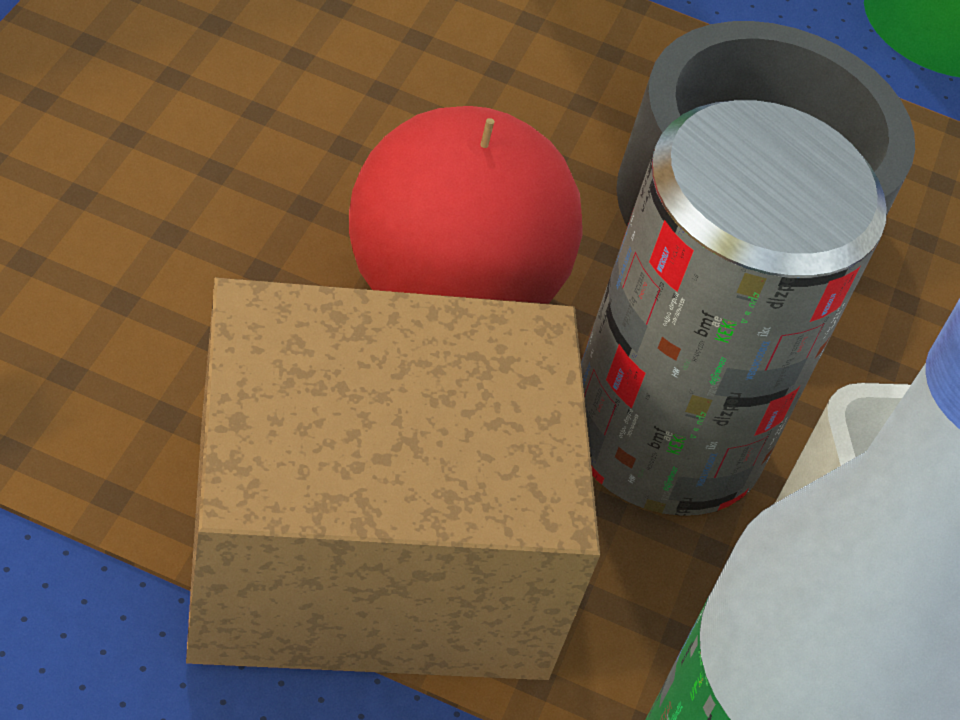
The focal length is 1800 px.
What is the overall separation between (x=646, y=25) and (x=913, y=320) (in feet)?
0.545

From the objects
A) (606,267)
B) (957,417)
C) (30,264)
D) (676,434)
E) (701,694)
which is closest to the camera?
(957,417)

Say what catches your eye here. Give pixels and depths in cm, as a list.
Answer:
- box [390,483]: 46.9 cm

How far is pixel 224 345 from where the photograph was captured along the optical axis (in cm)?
48.8

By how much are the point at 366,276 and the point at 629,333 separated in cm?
9.8

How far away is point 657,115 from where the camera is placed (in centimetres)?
60.8

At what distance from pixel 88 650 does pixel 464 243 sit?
162 millimetres

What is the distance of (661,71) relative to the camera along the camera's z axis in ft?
2.043

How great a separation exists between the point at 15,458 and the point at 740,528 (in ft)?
0.732

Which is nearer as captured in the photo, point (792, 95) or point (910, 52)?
point (792, 95)

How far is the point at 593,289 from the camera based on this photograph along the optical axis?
0.619 metres

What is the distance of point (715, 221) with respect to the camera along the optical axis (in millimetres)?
474

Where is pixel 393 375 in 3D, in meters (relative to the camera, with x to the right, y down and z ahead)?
(-0.024, 0.004, 0.492)

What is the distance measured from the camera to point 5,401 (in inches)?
21.54

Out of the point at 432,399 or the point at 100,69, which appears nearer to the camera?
the point at 432,399

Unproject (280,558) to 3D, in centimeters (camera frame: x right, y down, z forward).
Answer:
(-5.1, 5.1, 46.2)

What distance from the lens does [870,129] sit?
0.639m

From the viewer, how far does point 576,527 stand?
47.1 cm
